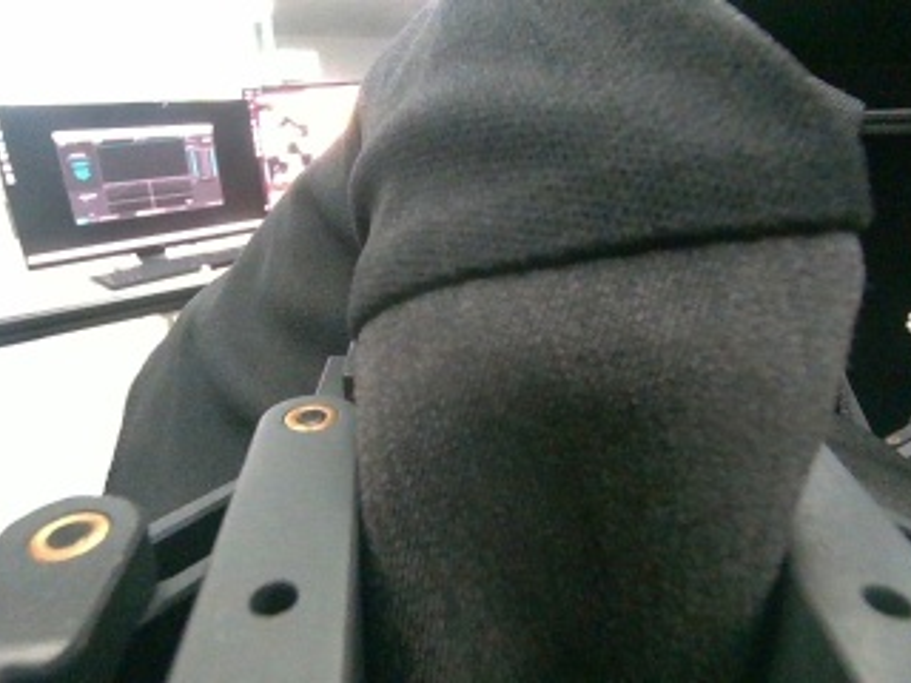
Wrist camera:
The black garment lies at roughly 5.5 cm from the camera.
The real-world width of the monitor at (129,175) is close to 36.7 cm.
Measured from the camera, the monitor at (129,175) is 158.1 cm away.
